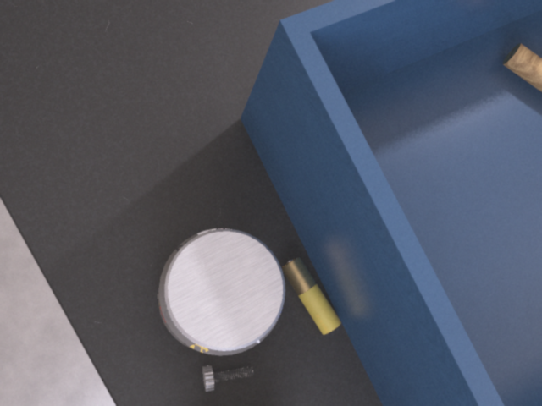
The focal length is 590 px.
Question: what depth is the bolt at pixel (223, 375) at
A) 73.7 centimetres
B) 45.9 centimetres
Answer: B

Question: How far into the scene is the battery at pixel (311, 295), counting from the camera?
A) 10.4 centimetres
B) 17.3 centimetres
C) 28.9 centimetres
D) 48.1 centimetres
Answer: D

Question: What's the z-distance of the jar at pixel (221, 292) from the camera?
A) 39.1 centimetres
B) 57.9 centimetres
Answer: A

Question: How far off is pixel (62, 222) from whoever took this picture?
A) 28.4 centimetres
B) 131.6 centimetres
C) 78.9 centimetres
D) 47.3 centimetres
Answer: D

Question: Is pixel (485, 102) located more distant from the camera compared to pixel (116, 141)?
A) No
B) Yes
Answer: B

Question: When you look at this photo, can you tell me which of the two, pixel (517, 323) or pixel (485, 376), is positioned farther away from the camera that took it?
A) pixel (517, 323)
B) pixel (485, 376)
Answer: A

